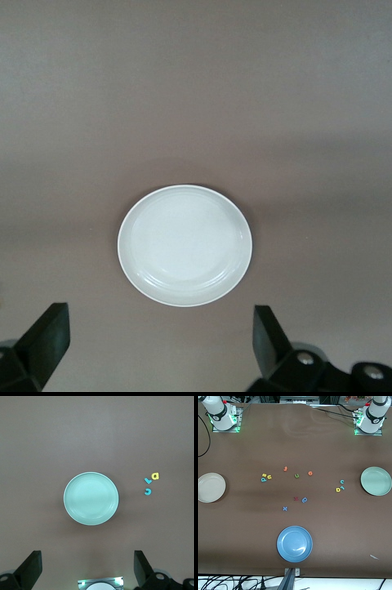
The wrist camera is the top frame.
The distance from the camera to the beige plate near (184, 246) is 0.49 m.
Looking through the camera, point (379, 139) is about 0.45 m away.
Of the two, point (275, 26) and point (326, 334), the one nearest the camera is point (275, 26).
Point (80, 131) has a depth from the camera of 0.43 m.
